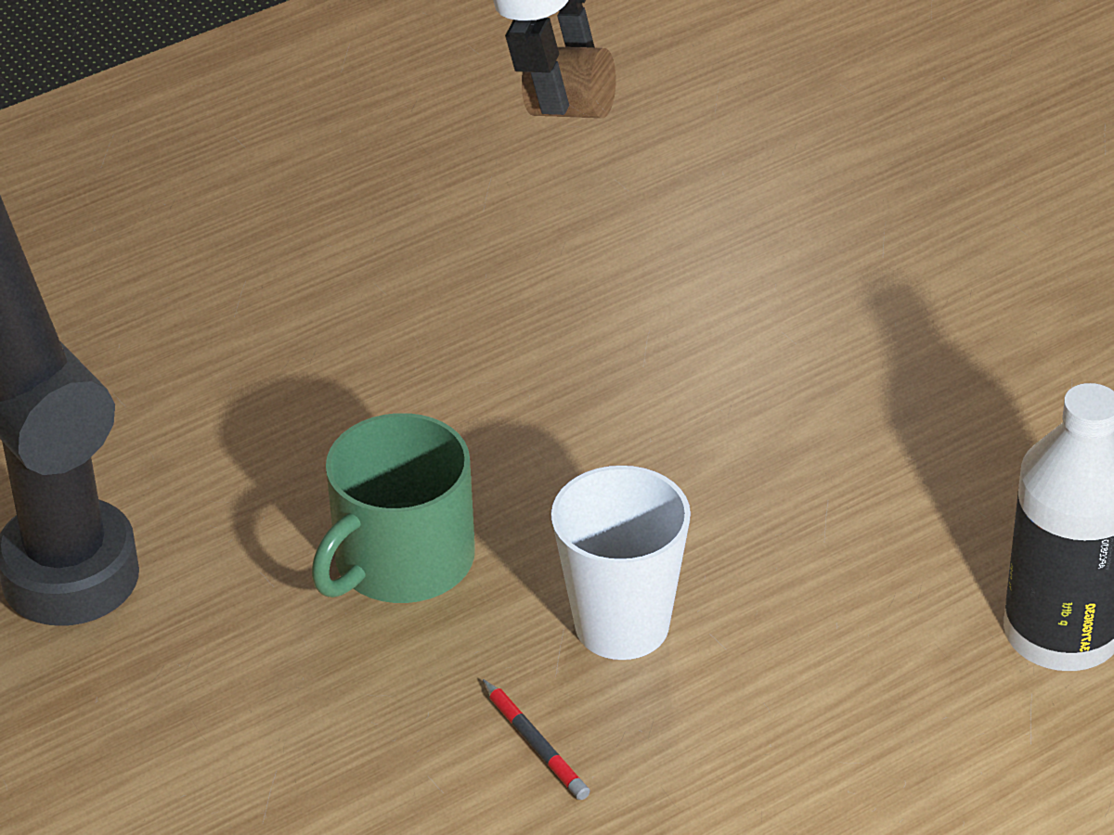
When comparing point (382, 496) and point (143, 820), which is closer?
point (143, 820)

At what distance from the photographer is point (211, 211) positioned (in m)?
2.064

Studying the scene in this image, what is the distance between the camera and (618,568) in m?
1.685

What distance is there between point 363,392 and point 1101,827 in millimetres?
553

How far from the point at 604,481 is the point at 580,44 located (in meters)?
0.283

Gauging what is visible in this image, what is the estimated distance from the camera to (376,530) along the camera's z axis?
5.743 ft

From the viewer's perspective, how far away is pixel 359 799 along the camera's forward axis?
1680mm

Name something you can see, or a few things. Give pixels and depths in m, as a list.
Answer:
- bottle (1066, 540): 1.669 m
- mug (404, 537): 1.753 m

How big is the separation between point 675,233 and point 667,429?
19.2 centimetres

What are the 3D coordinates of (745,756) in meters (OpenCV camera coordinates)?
(0.105, 0.189, 1.696)

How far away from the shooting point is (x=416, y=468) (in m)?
1.826

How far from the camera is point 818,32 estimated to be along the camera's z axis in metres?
2.201

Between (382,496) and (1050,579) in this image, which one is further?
(382,496)

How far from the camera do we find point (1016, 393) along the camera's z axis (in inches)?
75.24

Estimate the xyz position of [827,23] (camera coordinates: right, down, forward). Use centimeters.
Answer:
(19.7, -28.6, 220.8)

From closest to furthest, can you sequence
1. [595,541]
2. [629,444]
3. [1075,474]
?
[1075,474]
[595,541]
[629,444]

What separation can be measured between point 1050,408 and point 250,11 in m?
2.145

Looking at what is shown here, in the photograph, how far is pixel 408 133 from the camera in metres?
2.123
